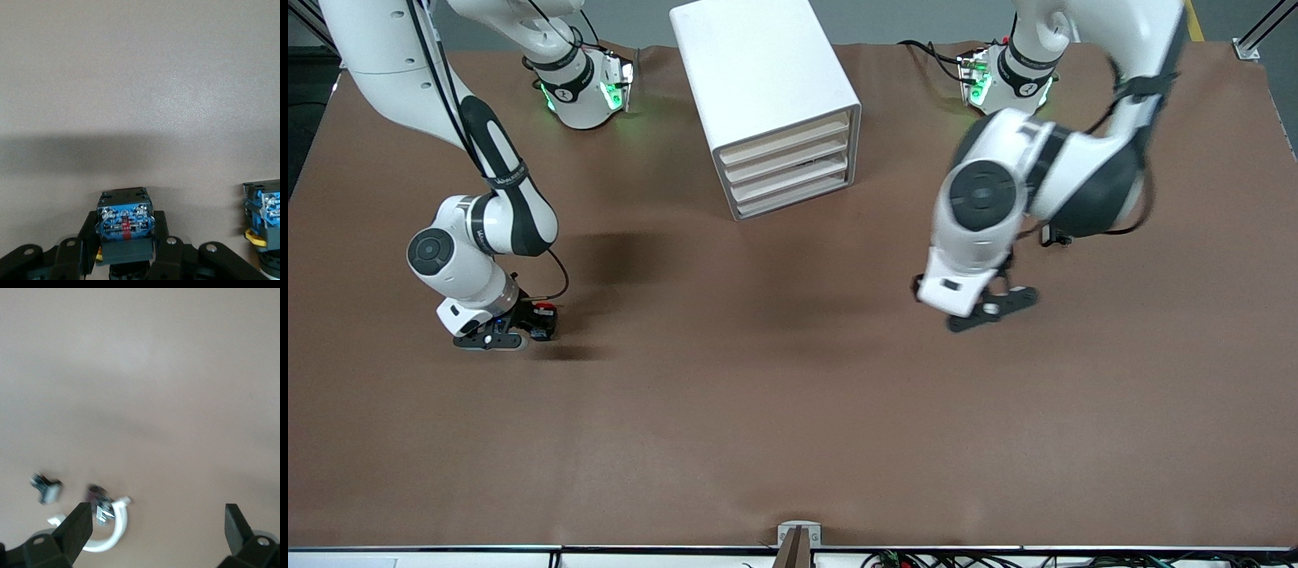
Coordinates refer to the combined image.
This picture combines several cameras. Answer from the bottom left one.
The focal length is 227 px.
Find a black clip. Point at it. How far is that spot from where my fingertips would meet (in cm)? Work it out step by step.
Where the fingertips would meet: at (158, 515), depth ≈ 16.4 cm
Black clip: at (47, 487), depth ≈ 48.3 cm
Forward = object depth - fingertip depth = 48.3 - 16.4 = 31.9 cm
Right of the fingertips ≈ -25.9 cm
Down from the fingertips ≈ 6.0 cm
Distance = √(forward² + right² + down²) = √(31.9² + (-25.9)² + 6.0²) = 41.5 cm
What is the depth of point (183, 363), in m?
0.396
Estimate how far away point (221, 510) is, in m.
0.420
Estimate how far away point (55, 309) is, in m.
0.441
